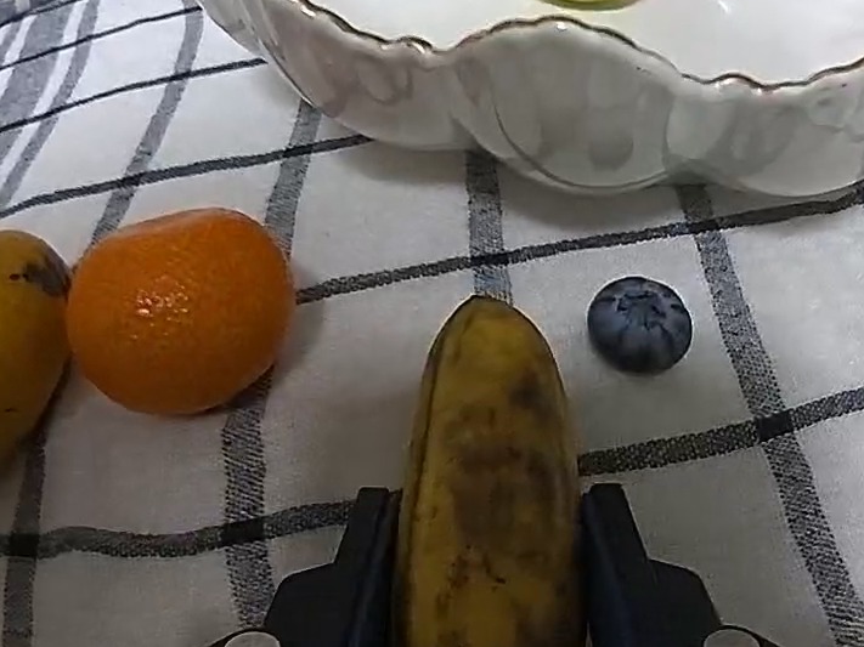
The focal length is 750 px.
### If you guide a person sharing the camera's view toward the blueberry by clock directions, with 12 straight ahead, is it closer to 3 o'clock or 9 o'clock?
3 o'clock

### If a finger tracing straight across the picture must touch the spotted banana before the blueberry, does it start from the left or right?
Left

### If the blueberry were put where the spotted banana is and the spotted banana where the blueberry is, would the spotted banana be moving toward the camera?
No

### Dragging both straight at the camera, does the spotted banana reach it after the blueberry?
No

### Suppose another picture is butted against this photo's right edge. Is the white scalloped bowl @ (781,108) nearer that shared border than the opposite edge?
Yes

